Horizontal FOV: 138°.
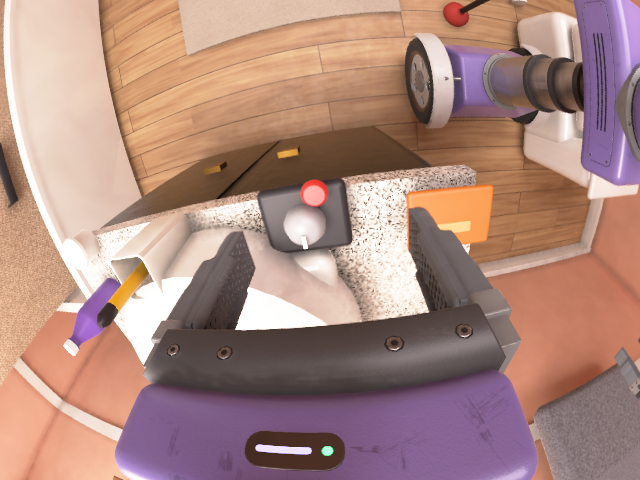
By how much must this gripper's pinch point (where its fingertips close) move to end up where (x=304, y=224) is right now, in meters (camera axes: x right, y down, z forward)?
(-0.023, -0.019, 0.167)

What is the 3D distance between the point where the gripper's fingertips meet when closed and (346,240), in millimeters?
215

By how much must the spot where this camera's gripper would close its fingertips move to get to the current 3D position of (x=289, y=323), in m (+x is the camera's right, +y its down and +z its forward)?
(-0.041, 0.102, 0.161)

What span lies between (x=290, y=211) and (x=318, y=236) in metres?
0.047

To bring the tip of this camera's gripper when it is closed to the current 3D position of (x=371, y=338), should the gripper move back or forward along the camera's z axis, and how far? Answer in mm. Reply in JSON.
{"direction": "back", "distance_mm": 93}

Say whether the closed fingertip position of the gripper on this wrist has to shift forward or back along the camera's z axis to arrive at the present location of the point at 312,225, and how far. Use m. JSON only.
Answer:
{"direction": "forward", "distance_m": 0.168}

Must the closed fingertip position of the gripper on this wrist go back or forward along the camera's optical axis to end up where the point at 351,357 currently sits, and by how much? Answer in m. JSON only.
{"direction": "back", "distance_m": 0.097}

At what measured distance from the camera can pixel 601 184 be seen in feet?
1.903

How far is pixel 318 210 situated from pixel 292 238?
48mm

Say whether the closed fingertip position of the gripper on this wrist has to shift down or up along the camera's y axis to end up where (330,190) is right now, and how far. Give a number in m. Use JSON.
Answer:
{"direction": "up", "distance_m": 0.062}

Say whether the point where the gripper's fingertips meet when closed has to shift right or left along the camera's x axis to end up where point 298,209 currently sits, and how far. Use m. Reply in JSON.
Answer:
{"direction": "left", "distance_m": 0.031}

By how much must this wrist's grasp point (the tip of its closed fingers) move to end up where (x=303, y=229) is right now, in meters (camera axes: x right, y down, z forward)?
(-0.024, -0.013, 0.169)

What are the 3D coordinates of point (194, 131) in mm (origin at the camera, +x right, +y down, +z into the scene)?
(-590, -510, 1084)

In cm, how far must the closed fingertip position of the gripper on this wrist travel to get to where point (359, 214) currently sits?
24.0

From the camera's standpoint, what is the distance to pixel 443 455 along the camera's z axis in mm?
32

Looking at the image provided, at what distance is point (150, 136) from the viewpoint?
1087 mm

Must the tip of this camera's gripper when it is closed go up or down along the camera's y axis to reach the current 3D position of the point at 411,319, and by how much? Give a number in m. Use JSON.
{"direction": "down", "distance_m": 0.020}

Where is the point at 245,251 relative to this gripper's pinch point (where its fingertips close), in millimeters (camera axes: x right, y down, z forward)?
(-48, 7, -1)

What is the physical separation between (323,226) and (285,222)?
1.91 inches

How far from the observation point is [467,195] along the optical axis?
31.1 cm
